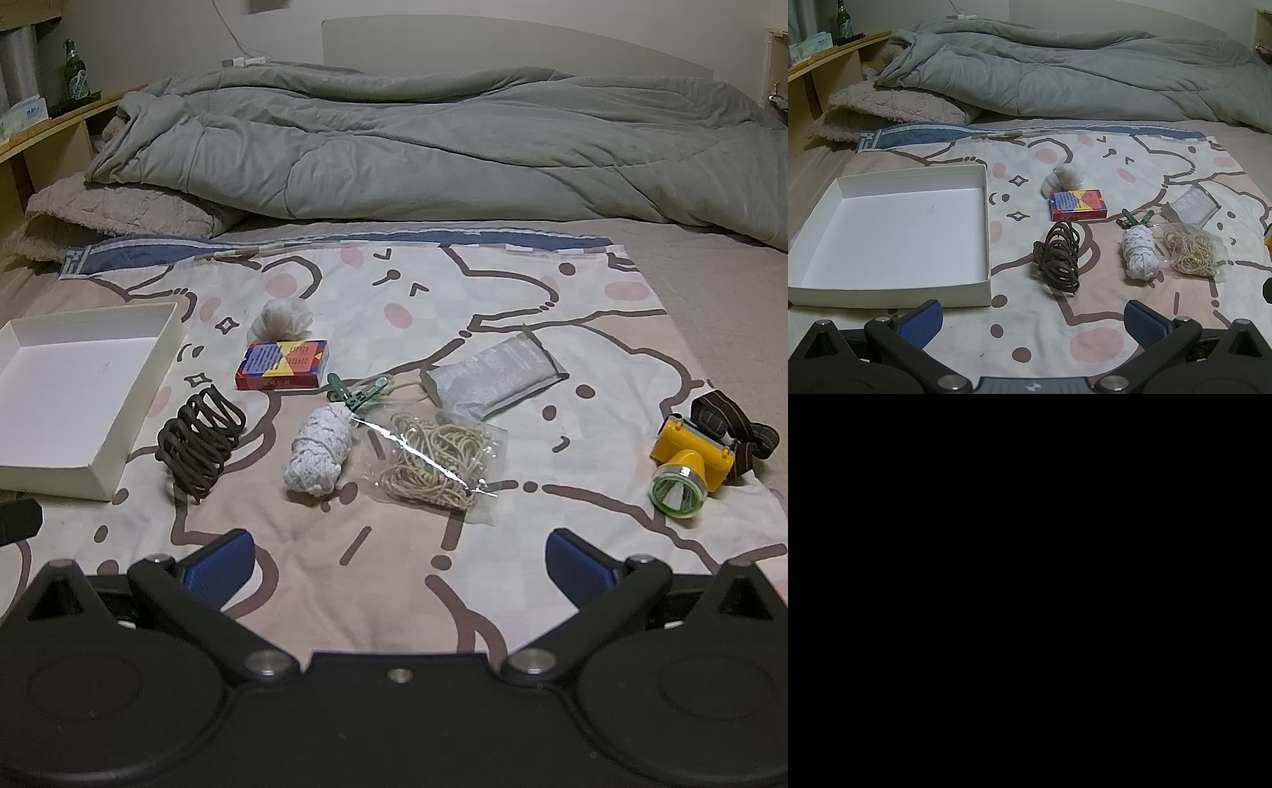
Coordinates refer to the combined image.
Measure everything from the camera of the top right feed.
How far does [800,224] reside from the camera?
1.456 feet

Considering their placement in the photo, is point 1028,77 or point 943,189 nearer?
point 943,189

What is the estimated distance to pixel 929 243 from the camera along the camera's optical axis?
404mm

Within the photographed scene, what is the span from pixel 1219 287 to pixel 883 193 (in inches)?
24.34

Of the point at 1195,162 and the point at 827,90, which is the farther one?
the point at 827,90

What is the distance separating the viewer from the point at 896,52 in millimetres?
663

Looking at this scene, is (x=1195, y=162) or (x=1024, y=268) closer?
(x=1024, y=268)

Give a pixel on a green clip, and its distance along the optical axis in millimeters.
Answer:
(1134,221), 409 millimeters

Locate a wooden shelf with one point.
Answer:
(794,76)

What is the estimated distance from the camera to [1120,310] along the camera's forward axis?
0.30 m

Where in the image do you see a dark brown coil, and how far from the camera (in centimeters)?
(1060, 256), 33.7 centimeters

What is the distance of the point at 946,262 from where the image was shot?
37.5 centimetres

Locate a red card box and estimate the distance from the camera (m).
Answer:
[1079, 205], 0.453 m

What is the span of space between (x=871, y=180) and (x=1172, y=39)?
4.200 ft

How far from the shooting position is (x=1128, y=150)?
0.61m

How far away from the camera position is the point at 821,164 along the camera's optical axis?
62.8 cm

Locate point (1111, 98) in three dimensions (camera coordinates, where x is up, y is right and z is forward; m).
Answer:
(0.311, 0.248, 0.786)

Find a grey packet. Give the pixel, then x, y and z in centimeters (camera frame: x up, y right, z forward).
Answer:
(1192,206), at (-0.9, 29.5, 44.0)

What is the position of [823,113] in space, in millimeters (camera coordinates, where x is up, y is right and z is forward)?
(297, -653, 672)

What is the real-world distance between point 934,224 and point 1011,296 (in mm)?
190

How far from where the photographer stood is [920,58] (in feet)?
2.12

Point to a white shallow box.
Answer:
[981, 227]

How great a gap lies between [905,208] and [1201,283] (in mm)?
509
